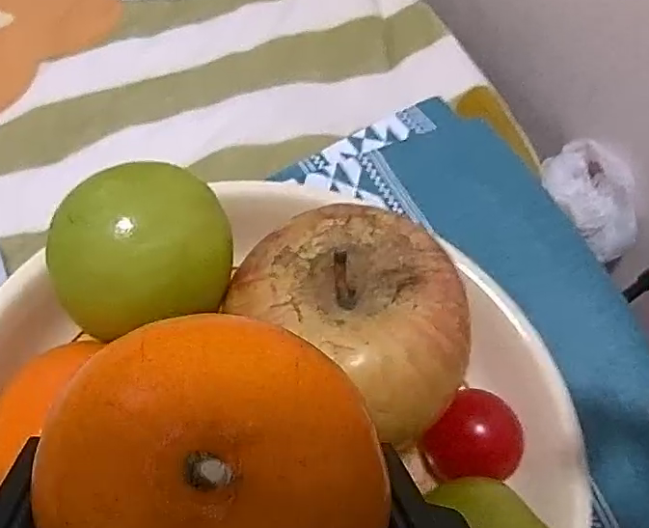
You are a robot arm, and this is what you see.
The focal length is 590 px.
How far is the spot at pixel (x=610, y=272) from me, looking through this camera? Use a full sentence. The spot at pixel (x=610, y=272) lies at roughly 0.79 meters from the camera.
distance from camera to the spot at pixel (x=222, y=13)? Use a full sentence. The spot at pixel (x=222, y=13) sits 0.60 meters from the camera.
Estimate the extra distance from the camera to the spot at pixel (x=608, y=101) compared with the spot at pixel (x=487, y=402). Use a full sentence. The spot at pixel (x=608, y=101) is farther from the camera than the spot at pixel (x=487, y=402) by 0.52 meters.
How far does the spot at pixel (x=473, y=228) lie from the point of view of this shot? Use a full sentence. The range from the camera to the spot at pixel (x=473, y=228) is 0.25 meters.
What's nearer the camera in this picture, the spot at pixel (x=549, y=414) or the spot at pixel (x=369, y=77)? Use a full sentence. Comparing how far the spot at pixel (x=549, y=414) and the spot at pixel (x=369, y=77) are from the camera, the nearer is the spot at pixel (x=549, y=414).
